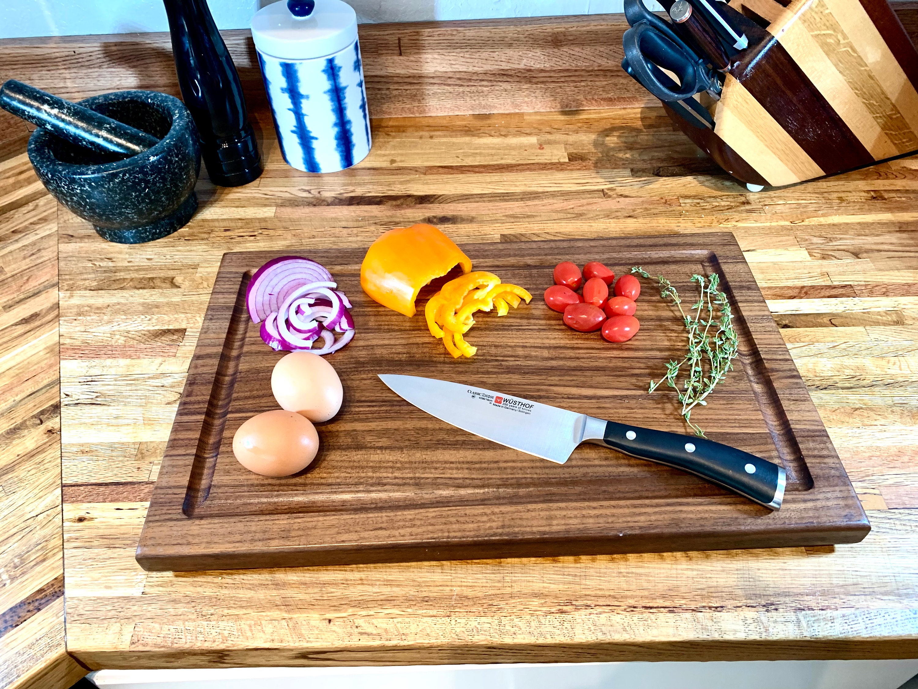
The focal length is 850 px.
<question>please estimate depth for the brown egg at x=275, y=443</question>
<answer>55.5 cm from the camera.</answer>
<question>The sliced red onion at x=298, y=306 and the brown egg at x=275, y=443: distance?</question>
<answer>Roughly 14.0 cm in a straight line.</answer>
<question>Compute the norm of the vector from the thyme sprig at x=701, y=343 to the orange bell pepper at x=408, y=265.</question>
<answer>It's about 22.9 cm.</answer>
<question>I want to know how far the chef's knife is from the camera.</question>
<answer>It's roughly 58.4 cm from the lens.</answer>
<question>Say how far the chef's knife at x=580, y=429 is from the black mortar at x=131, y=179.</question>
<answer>Best guess: 41.4 cm.</answer>
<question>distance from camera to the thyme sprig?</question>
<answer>Somewhere near 63.7 cm.</answer>
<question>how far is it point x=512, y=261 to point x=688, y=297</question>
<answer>About 14.4 cm, straight-line.</answer>
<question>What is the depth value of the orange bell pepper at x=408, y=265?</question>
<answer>It's roughly 65.5 cm from the lens.</answer>
